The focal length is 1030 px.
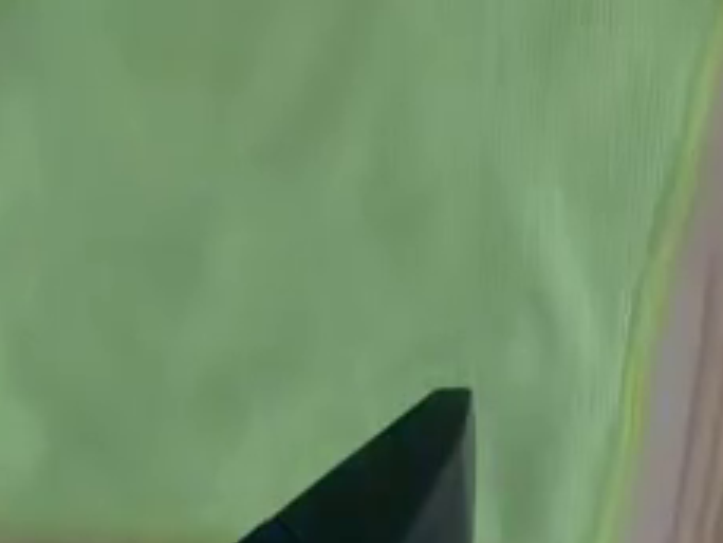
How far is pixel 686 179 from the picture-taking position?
221 mm

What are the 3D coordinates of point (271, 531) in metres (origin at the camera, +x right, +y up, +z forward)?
(-0.006, -0.018, 0.075)

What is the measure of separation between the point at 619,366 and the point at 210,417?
86 mm

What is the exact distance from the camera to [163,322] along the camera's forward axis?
20.5cm

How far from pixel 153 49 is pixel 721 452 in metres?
0.148

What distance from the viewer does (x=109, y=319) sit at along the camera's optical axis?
0.669 ft

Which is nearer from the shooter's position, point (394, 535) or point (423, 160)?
point (394, 535)

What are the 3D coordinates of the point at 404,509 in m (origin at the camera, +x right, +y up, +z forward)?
(0.003, -0.018, 0.077)

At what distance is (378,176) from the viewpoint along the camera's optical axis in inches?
8.29

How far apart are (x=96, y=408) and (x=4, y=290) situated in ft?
0.089

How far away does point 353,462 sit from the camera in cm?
8.7

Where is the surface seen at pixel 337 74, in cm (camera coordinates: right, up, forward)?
(-0.4, 3.9, 20.8)

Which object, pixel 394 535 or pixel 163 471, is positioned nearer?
pixel 394 535

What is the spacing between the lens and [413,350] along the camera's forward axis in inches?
8.37

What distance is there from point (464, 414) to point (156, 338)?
0.380 feet

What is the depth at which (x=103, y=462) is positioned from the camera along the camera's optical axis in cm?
20.4

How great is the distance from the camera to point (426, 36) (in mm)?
211

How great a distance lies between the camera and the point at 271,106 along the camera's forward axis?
0.207m

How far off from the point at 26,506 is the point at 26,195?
0.058 m

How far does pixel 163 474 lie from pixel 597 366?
0.299 feet
